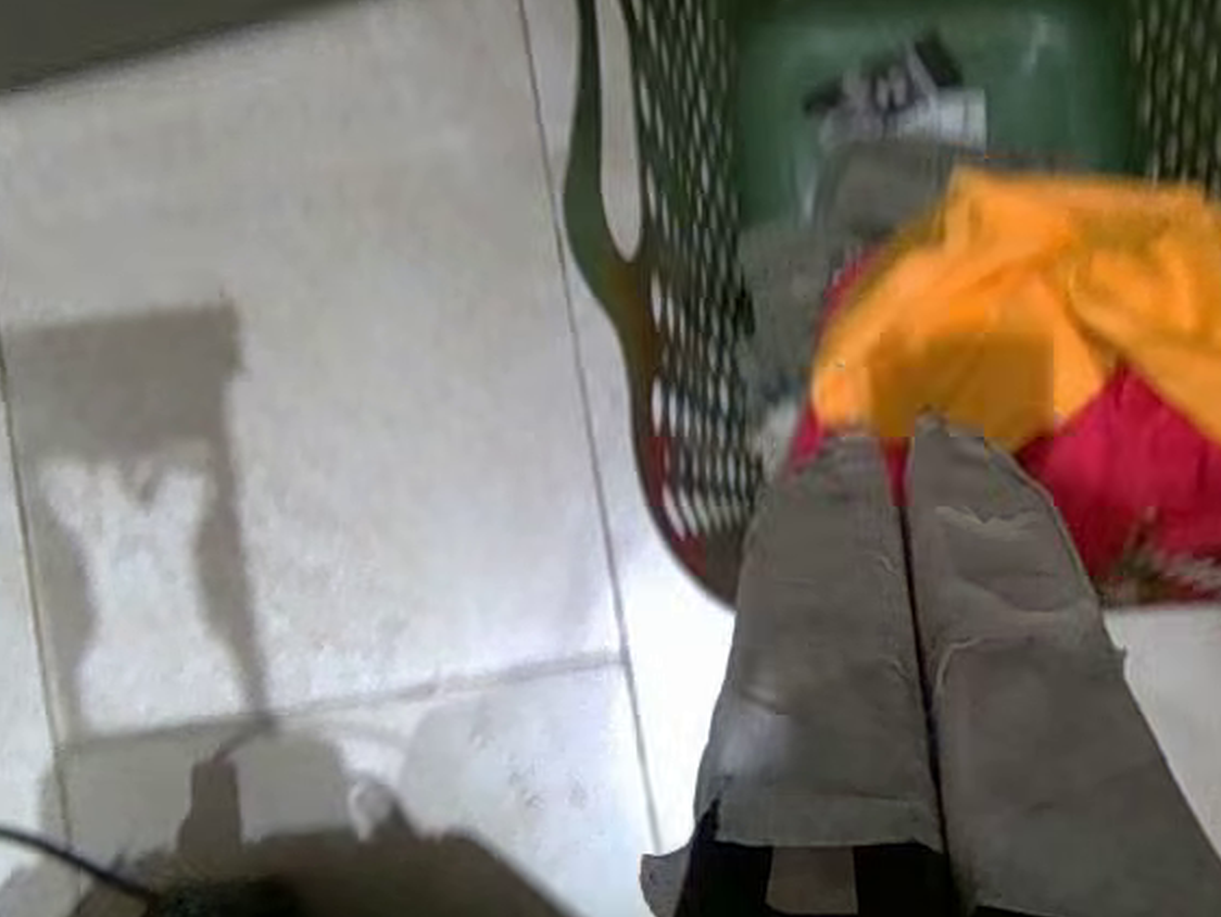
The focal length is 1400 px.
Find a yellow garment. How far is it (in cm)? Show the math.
Pixel: (1061, 277)
Edges: (1054, 428), (1076, 177)
Span in pixels = sqrt((1076 - 1054)^2 + (428 - 177)^2) = 252 px
Real span ≈ 11.3 cm
Distance from the camera = focal length * real span / span in pixels = 1400 * 11.3 / 252 = 62.8 cm
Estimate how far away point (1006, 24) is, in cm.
81.1
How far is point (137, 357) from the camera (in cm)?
82.7
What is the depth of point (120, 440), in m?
0.824
